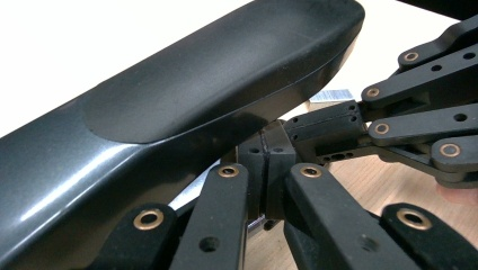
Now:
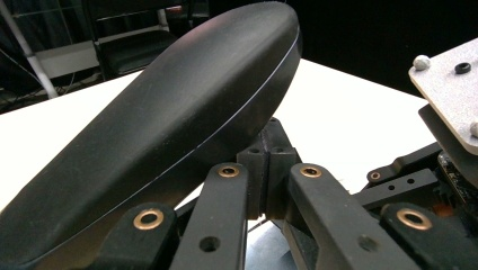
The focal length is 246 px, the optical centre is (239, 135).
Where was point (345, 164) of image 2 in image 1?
[353, 78]
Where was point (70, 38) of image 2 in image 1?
out of view
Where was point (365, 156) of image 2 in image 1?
[377, 71]
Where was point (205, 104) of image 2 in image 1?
moved
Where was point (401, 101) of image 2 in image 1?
[421, 17]
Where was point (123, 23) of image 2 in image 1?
out of view
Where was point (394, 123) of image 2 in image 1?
[411, 38]
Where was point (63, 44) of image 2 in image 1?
out of view
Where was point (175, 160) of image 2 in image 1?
moved
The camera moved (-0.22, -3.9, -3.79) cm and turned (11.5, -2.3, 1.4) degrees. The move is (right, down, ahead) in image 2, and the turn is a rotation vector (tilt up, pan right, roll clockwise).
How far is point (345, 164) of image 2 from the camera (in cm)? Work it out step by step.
Same point in image 1: (353, 78)
Lens distortion: small
Without the rotation = (353, 78) rotated by (-11.5, 2.3, -1.4) degrees = (361, 125)
Shift in y = 125 − 164 = -39 px
Pixels from centre = 125 − 135 = -10 px
Depth = (focal length × move down − pixels from centre × move ahead) / shift = (246 × (-3.9) − (-10) × (-3.79)) / (-39) = (-959.4 − 37.9) / (-39) = -997.3 / (-39) = 25.6 cm
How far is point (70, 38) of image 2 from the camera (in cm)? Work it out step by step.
Same point in image 1: out of view, so can't triangulate
Depth by eye ≈ 147.6 cm
